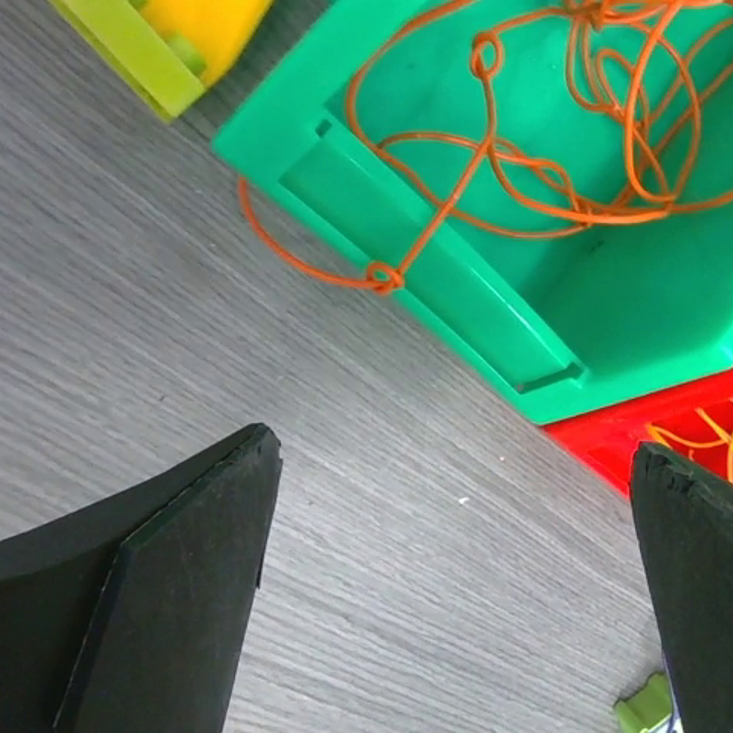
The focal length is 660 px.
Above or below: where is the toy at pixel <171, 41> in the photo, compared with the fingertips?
The toy at pixel <171, 41> appears above the fingertips in the photo.
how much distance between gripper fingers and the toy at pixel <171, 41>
107 millimeters from the fingertips.
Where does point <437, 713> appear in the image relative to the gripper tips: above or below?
Point <437, 713> appears below the gripper tips in the image.
